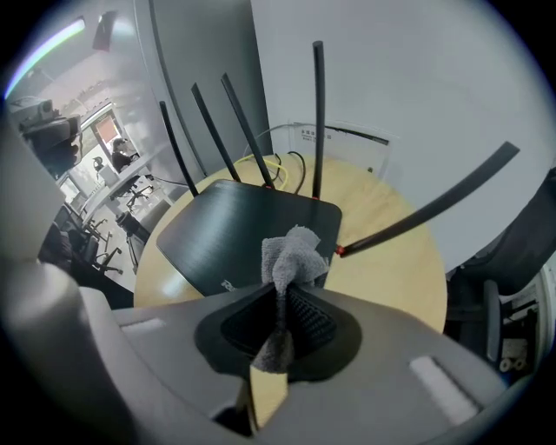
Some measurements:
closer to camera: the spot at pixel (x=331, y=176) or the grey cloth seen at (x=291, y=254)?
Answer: The grey cloth seen at (x=291, y=254).
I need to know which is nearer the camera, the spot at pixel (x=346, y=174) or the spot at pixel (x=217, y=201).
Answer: The spot at pixel (x=217, y=201).
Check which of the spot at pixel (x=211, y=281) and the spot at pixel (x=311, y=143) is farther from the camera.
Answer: The spot at pixel (x=311, y=143).
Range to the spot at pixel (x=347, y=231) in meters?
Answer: 0.198 m.
